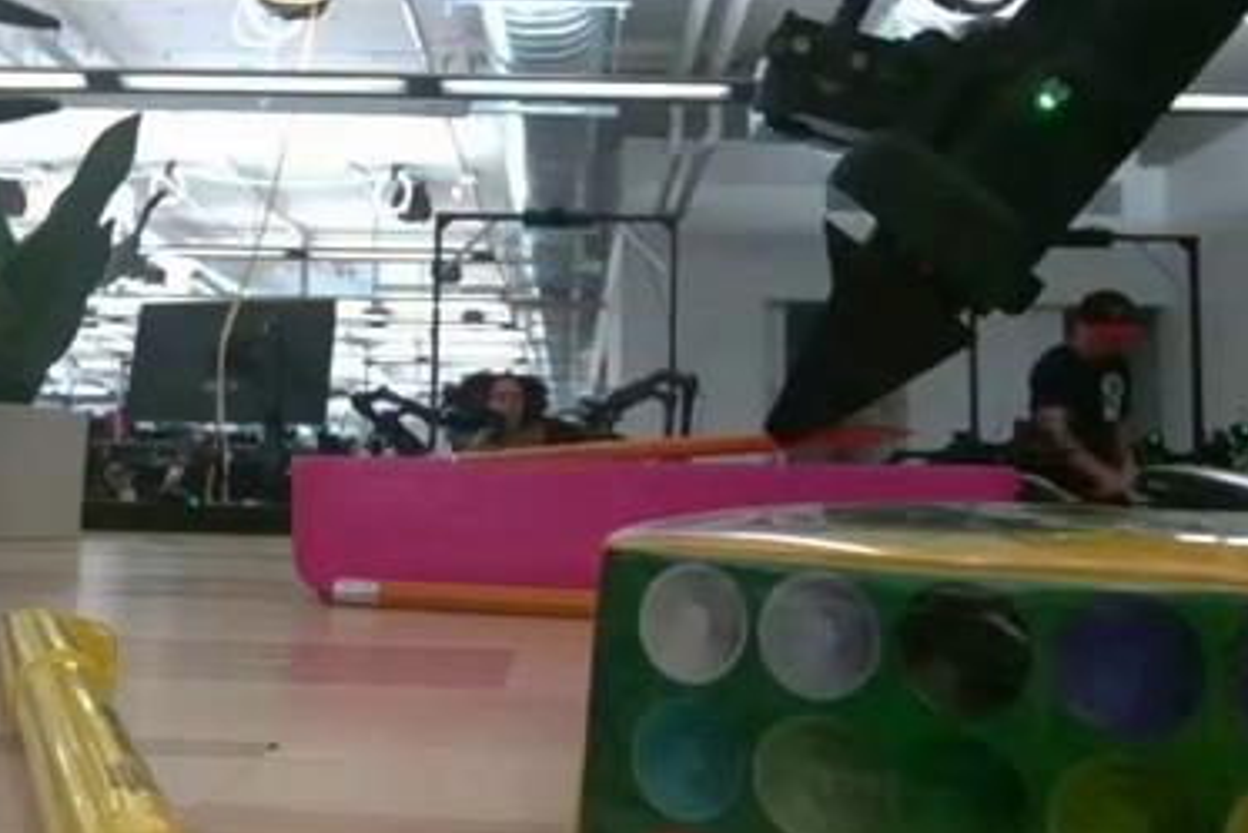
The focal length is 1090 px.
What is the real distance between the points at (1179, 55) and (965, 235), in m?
0.111
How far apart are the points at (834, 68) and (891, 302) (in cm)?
7.7
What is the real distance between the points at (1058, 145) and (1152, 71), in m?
0.033
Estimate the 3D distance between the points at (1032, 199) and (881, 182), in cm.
8.0
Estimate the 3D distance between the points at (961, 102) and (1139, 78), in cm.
4.9
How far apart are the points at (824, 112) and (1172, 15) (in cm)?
10.1
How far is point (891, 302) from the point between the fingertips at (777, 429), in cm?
6.1
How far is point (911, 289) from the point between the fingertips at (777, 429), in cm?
7.7
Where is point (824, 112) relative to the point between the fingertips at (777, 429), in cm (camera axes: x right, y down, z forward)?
0.9, -10.5, -3.2
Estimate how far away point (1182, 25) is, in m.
0.319
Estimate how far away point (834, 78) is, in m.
0.335
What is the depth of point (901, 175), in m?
0.280
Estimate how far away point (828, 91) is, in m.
0.346
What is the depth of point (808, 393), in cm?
36.9
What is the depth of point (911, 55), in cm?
34.6
